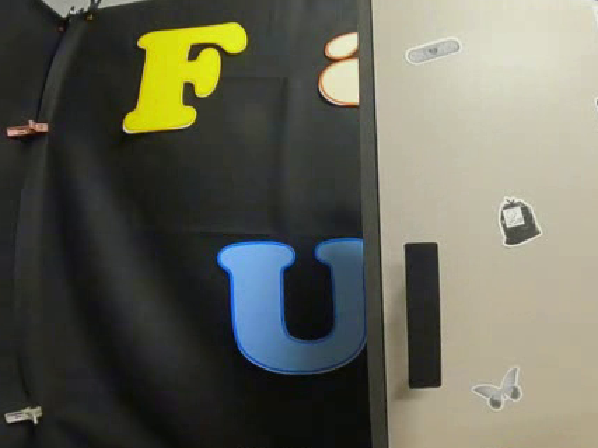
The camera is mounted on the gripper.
From where the picture was taken, pixel x=565, y=161 is about 382 mm away.
The distance from the camera to pixel x=534, y=380 is 366 mm.
The estimated depth of pixel x=539, y=275 from the camera is 376 mm.
The range from the camera to pixel x=462, y=128 is 410 mm.
Pixel x=364, y=4 appears at a camera distance of 464 mm.
Comparing pixel x=24, y=207 and pixel x=493, y=220, the more distant object is pixel x=24, y=207.
The estimated distance from pixel x=364, y=4 to pixel x=539, y=275 is 392 mm.
The actual distance between pixel x=462, y=128 and pixel x=493, y=220 is close to 109 mm.
